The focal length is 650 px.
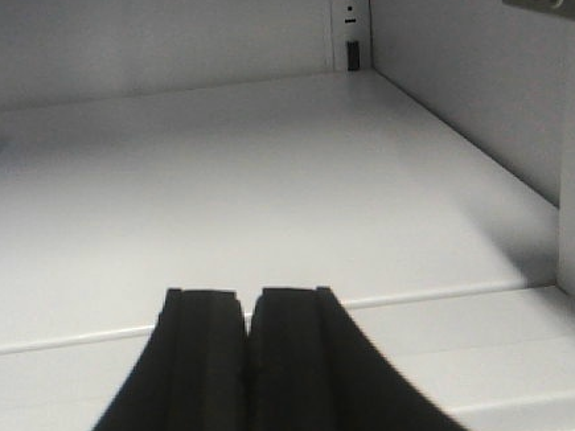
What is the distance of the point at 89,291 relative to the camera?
0.240 m

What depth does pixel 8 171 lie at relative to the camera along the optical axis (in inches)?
14.64

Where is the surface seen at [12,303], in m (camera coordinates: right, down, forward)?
(-0.099, 0.032, 0.235)

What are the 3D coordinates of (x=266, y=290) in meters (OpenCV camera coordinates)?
(-0.004, 0.013, 0.120)

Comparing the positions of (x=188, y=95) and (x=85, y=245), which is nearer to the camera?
(x=85, y=245)

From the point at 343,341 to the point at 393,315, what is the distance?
0.125 meters

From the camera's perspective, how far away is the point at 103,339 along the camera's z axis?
0.210 metres

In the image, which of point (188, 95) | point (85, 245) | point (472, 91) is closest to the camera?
point (85, 245)

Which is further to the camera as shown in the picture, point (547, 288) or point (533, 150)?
point (533, 150)

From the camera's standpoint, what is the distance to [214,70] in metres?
0.539

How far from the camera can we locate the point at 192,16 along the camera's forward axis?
52.1cm

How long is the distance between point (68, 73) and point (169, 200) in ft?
0.881

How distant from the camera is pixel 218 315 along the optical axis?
0.108m

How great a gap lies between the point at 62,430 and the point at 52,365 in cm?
3.2

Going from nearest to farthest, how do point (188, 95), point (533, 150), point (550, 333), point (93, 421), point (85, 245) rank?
point (93, 421) < point (550, 333) < point (85, 245) < point (533, 150) < point (188, 95)

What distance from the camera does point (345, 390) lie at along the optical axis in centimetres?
8.6

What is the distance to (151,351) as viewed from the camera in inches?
3.83

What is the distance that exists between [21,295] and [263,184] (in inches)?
5.09

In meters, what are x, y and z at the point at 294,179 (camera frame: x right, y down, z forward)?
(0.003, -0.018, 0.329)

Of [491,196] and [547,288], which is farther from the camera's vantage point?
[491,196]

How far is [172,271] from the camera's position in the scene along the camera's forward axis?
0.827 feet

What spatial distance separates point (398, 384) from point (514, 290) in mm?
156

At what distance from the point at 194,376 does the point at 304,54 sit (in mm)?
478
